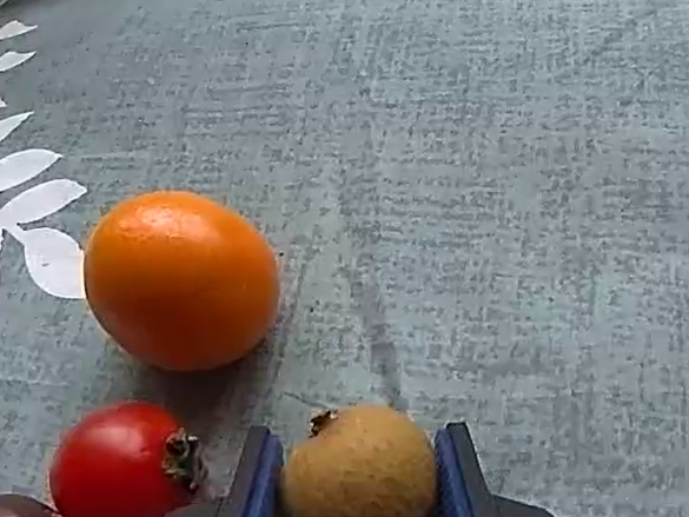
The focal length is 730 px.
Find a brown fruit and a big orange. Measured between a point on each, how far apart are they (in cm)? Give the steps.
Brown fruit: at (353, 486), depth ≈ 10.7 cm
Big orange: at (177, 274), depth ≈ 13.5 cm
Difference in the image plane ≈ 4.6 cm
Depth difference = 13.5 − 10.7 = 2.8 cm
Distance = √(difference in the image plane² + depth difference²) = √(4.6² + 2.8²) = 5.4 cm
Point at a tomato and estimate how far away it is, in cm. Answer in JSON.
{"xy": [125, 465], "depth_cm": 12.0}
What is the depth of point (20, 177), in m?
0.218
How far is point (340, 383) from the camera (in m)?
0.144
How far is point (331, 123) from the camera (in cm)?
19.1
